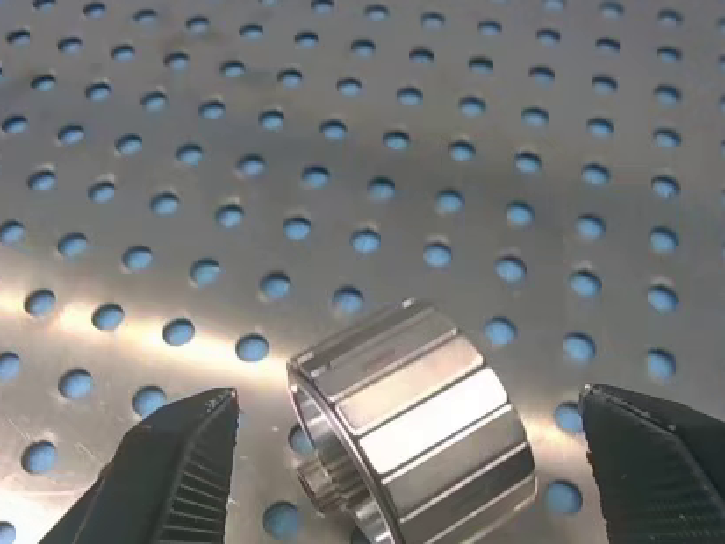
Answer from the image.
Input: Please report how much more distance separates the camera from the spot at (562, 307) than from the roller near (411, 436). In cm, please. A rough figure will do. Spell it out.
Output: Six centimetres.
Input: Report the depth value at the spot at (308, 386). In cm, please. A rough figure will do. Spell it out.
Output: Eleven centimetres.
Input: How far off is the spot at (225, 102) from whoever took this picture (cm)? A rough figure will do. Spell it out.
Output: Twenty-one centimetres.
